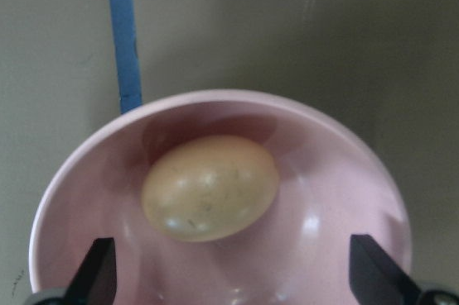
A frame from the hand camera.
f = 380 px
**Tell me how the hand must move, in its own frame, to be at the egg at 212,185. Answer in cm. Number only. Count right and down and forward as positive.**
[-0.7, -2.7, -0.4]

